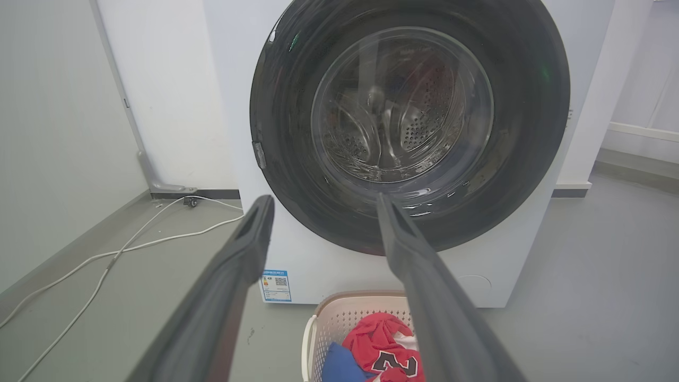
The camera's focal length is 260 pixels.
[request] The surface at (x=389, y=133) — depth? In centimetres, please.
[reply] 49.3 cm
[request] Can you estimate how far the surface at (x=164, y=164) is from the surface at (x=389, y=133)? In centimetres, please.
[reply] 112.0 cm
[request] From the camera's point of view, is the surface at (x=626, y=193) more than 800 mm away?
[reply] yes
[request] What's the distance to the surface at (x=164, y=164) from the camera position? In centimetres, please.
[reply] 117.6 cm
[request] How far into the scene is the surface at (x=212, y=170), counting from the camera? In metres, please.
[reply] 1.177 m
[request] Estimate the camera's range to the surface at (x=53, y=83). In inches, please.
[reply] 30.1 in
